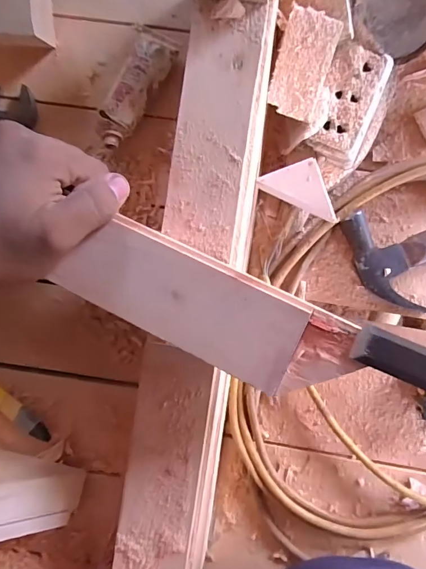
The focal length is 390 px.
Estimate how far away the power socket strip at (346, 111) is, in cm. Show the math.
Opposite edges: (371, 50), (330, 159)
Actual span ≈ 11.5 cm
Span in the image = √((371 - 330)² + (159 - 50)²) = 116 px
Depth = focal length · actual span / span in the image = 390 · 11.5 / 116 = 38.7 cm
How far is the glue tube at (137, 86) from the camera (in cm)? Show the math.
Opposite edges: (161, 34), (109, 147)
Actual span ≈ 10.4 cm
Span in the image = √((161 - 109)² + (147 - 34)²) = 124 px
Depth = focal length · actual span / span in the image = 390 · 10.4 / 124 = 32.7 cm
